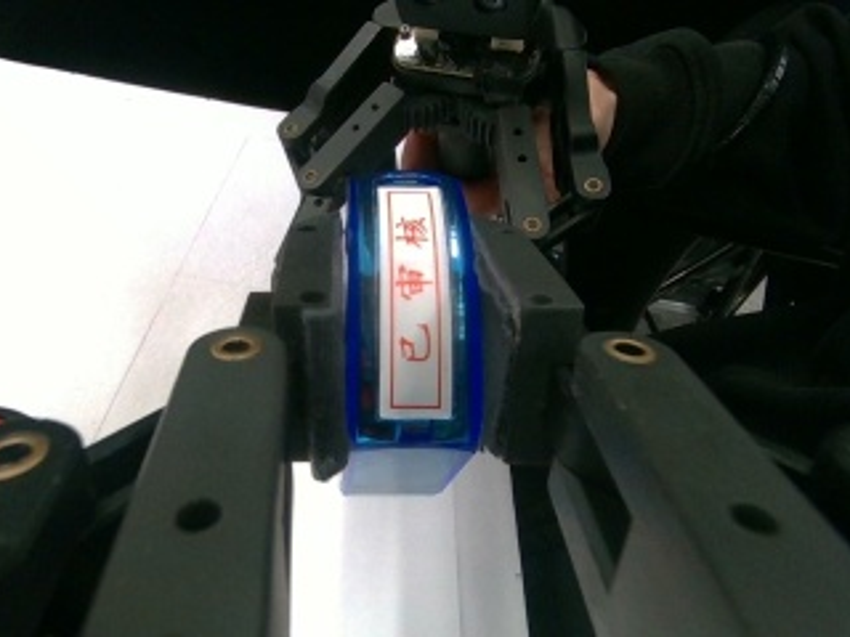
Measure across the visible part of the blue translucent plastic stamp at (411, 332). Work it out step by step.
Actual span ~ 2.0 cm
Edge pixels: (345, 332), (478, 334)
Apparent span = sqrt((478 - 345)**2 + (334 - 332)**2) = 133 px
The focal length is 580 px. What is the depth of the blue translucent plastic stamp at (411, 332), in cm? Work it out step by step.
Depth = focal length * actual span / apparent span = 580 * 2.0 / 133 = 8.7 cm
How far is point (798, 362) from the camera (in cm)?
33.1
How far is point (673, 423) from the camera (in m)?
0.064
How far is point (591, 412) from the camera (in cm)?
7.4
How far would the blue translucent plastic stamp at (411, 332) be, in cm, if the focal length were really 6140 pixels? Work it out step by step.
Depth = focal length * actual span / apparent span = 6140 * 2.0 / 133 = 92.3 cm
